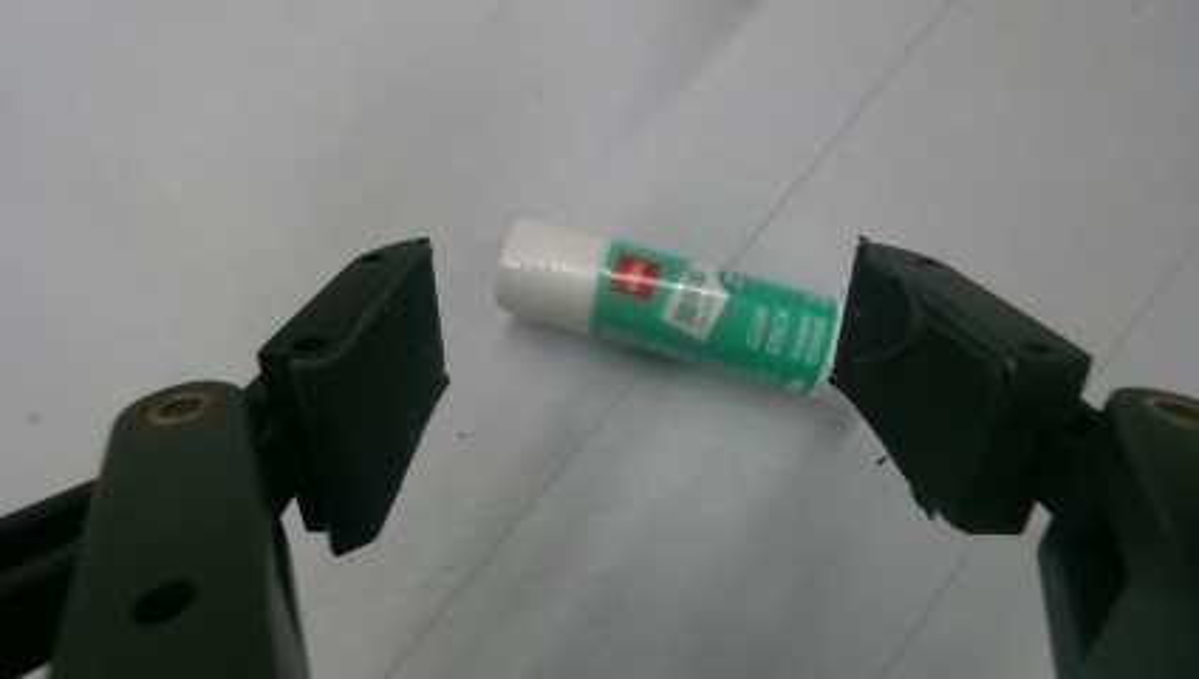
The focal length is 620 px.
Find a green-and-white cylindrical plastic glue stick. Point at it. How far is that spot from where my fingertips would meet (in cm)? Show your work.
Where the fingertips would meet: pixel (626, 313), depth ≈ 10.8 cm
Green-and-white cylindrical plastic glue stick: pixel (589, 284), depth ≈ 14.8 cm
Ahead = object depth - fingertip depth = 14.8 - 10.8 = 4.0 cm
Right of the fingertips ≈ -0.7 cm
Down from the fingertips ≈ -0.9 cm
Straight-line distance = sqrt(ahead^2 + right^2 + down^2) = sqrt(4.0^2 + (-0.7)^2 + (-0.9)^2) = 4.2 cm
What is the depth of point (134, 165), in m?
0.19
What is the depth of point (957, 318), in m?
0.08
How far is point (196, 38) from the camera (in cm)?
19.9
